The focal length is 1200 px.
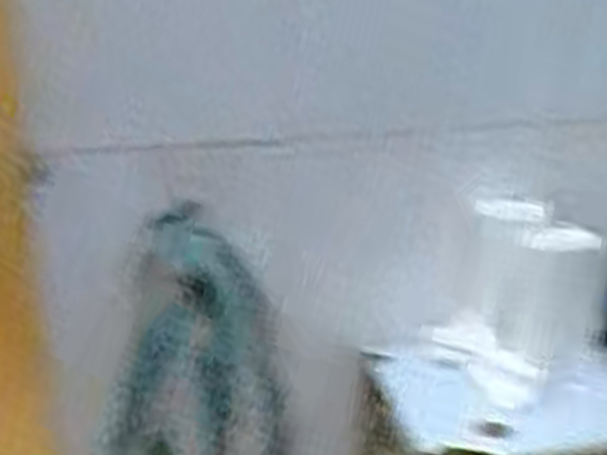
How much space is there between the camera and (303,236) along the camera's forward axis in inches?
35.89

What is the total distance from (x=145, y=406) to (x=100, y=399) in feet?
0.10

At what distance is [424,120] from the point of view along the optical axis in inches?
31.04

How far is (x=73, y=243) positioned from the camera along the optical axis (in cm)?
79.9

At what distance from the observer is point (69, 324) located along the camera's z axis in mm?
818

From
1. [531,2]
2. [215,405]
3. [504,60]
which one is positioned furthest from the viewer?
[215,405]

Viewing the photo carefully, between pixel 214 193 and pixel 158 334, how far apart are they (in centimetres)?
11.0

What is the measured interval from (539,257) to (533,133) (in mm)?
90

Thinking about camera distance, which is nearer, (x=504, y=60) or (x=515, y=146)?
(x=504, y=60)

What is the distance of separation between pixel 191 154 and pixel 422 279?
227mm

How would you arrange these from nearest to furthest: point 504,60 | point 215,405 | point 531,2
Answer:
point 531,2 < point 504,60 < point 215,405

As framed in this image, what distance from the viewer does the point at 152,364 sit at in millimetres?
831

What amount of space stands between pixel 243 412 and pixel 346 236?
16.0cm

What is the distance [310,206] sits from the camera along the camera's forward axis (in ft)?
2.92

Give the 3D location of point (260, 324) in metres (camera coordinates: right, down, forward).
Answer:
(-0.029, 0.066, 0.815)

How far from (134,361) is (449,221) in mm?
246

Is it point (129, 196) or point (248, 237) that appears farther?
point (248, 237)

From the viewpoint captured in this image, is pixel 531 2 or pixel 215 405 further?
pixel 215 405

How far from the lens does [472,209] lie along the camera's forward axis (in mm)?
871

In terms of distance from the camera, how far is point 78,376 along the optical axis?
0.83m

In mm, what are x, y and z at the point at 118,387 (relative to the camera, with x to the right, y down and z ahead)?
(-126, 110, 837)

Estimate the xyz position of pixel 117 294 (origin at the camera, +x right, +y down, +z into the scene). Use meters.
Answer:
(-0.122, 0.045, 0.810)

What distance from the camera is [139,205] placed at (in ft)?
2.60
